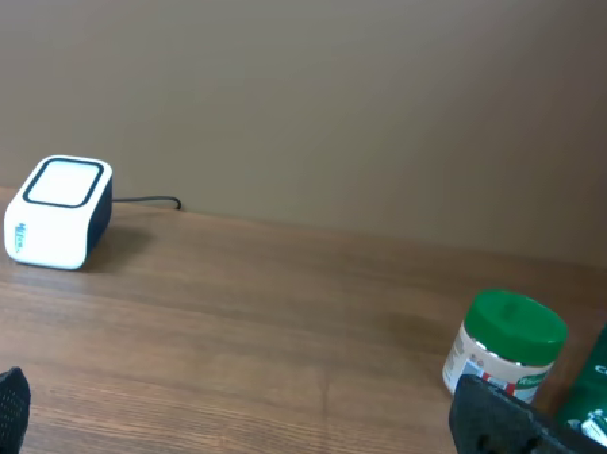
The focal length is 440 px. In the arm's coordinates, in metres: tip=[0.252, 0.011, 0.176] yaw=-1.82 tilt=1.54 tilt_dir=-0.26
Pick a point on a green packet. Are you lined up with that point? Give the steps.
Green packet: pixel (600, 411)
Where the gripper would land if lowered straight down: below the picture
Gap right in the picture ≈ 0.292 m
Gap up in the picture ≈ 0.166 m
Picture right, in the arm's axes = (cos(yaw), sin(yaw)) = (cos(-1.82), sin(-1.82)) = (-0.247, -0.969)
Picture up, in the arm's axes = (-sin(yaw), cos(yaw)) = (0.969, -0.247)
Move = gap right × picture right + gap up × picture up = 0.292 × (-0.247, -0.969) + 0.166 × (0.969, -0.247) = (0.089, -0.324) m
Target = tip + move = (0.252, 0.011) + (0.089, -0.324) = (0.341, -0.313) m
Length of the move = √(0.089² + (-0.324)²) = 0.336 m
Lined up (within 0.02 m)? 0.336 ≥ 0.02, so no
